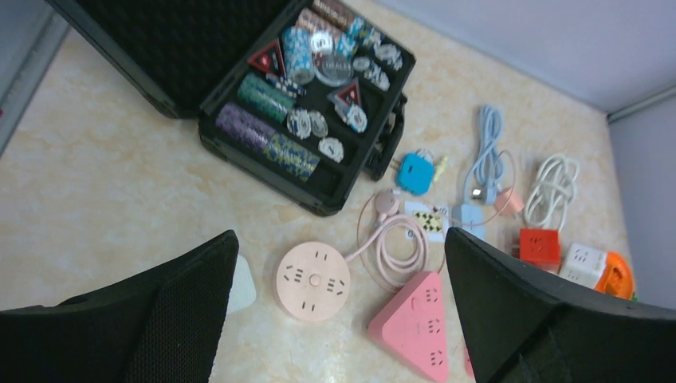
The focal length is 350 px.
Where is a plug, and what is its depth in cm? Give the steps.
Location: (465, 213)
Edges: (453, 224), (483, 220)
Span in pixels = sqrt((483 - 453)^2 + (224 - 220)^2) = 30 px
Actual span: about 5.1 cm
Distance = focal length * actual span / span in pixels = 350 * 5.1 / 30 = 59.5 cm
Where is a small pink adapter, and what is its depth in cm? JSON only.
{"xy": [406, 327], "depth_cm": 45.4}
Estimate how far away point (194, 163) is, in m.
0.454
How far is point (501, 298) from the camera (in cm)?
9.7
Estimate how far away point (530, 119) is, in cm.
76.1
